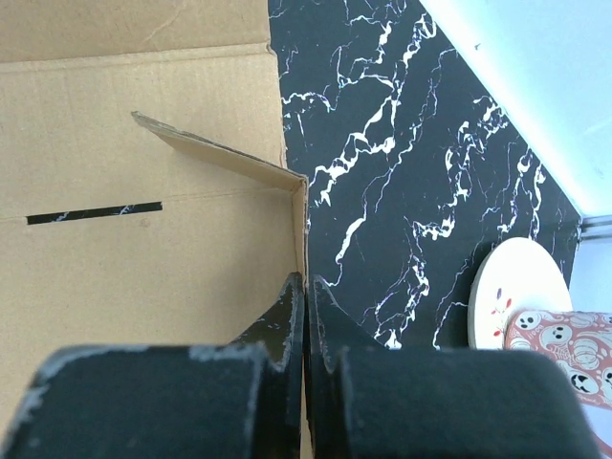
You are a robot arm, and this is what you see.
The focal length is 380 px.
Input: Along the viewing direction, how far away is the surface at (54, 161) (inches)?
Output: 6.3 inches
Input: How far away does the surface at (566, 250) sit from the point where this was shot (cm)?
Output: 51.9 centimetres
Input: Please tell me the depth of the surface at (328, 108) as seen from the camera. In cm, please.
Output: 31.9 centimetres
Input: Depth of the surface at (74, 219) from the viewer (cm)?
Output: 16.2 centimetres
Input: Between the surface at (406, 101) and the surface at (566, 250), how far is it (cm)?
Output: 33.6 centimetres
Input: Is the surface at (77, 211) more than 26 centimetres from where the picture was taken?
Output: No
